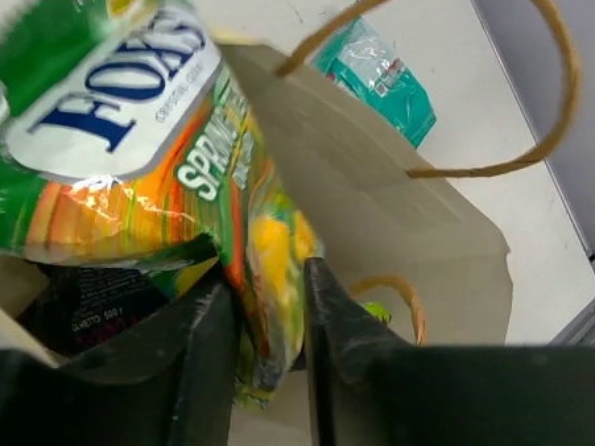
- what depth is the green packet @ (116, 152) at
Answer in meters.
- ~0.117 meters
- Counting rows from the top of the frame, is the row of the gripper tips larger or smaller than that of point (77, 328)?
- Smaller
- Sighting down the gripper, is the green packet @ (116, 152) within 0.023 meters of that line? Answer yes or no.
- No
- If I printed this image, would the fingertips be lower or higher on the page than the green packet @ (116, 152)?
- Lower
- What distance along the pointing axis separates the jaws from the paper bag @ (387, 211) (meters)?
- ~0.093 meters
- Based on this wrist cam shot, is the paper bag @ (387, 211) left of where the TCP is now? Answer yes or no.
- No
